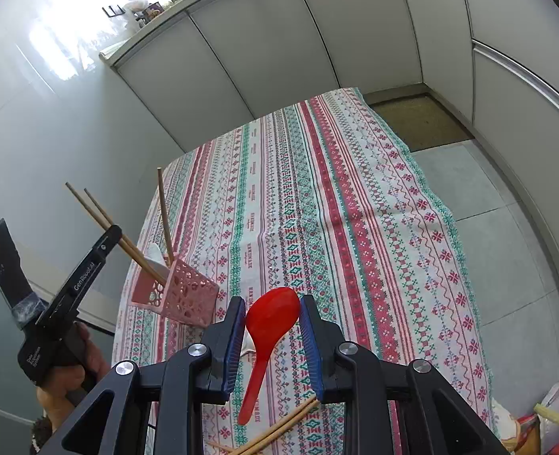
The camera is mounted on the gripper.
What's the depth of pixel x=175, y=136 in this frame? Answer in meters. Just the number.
1.070

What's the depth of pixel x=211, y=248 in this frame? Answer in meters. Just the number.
0.412

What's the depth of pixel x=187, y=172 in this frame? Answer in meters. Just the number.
0.615

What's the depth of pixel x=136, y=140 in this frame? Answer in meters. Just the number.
0.829

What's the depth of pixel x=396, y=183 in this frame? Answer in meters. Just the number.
0.331

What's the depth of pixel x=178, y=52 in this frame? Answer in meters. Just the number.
0.736

